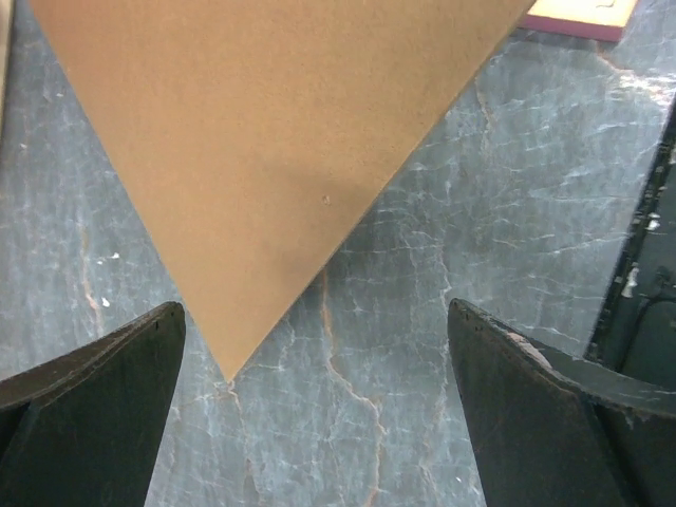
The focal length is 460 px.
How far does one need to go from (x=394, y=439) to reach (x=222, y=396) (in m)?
0.145

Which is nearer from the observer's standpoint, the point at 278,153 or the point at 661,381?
the point at 278,153

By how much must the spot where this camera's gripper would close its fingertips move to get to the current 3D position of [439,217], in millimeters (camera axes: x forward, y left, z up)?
(132, -70, 41)

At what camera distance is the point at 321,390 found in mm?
323

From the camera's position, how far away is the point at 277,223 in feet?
0.652

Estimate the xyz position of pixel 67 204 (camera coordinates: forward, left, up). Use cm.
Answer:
(44.3, 27.1, 4.9)

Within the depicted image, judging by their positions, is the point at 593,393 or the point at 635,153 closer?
the point at 593,393

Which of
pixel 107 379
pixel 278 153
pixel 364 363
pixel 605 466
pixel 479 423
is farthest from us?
pixel 364 363

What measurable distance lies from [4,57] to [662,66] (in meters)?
0.583

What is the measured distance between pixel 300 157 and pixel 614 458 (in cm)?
13.4

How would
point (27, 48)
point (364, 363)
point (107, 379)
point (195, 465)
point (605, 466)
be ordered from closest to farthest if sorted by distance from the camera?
point (605, 466) → point (107, 379) → point (364, 363) → point (195, 465) → point (27, 48)

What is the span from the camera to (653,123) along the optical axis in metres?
0.233

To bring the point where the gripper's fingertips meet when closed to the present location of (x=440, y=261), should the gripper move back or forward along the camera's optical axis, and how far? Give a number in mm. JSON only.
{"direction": "forward", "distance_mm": 133}

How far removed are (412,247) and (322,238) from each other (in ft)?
0.403

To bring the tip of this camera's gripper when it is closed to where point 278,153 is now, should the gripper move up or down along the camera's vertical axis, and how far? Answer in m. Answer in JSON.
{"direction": "up", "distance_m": 0.059}

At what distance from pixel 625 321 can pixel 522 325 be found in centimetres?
5.0

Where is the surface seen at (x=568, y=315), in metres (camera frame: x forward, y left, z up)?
(0.253, -0.126, -0.034)

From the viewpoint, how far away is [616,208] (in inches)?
9.49

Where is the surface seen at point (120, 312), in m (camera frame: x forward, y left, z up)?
(0.414, 0.202, -0.054)

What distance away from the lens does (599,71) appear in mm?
242

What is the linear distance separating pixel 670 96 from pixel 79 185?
46.3cm

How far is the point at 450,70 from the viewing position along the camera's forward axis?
0.118 meters

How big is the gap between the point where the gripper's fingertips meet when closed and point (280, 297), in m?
0.076

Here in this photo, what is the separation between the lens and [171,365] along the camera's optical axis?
0.439 ft

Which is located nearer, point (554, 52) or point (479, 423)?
point (479, 423)

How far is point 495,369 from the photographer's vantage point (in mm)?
110

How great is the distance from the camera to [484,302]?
0.893 ft
